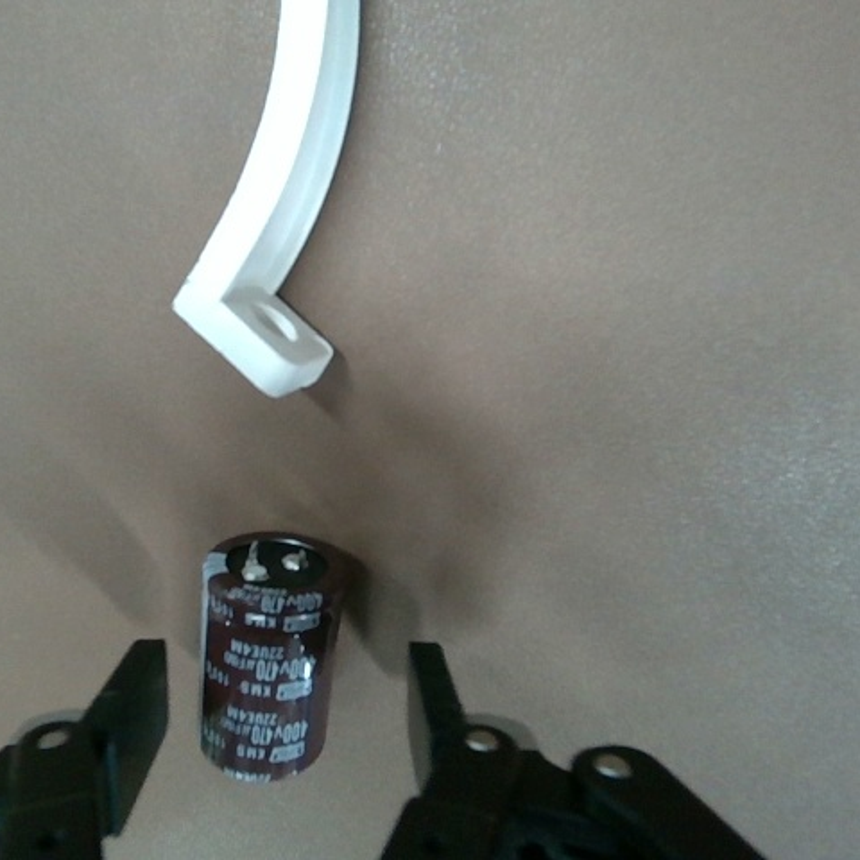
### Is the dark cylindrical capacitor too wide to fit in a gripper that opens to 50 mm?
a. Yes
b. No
b. No

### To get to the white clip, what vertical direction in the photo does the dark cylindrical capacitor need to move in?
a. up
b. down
a. up

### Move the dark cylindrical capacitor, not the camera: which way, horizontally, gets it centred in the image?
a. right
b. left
a. right

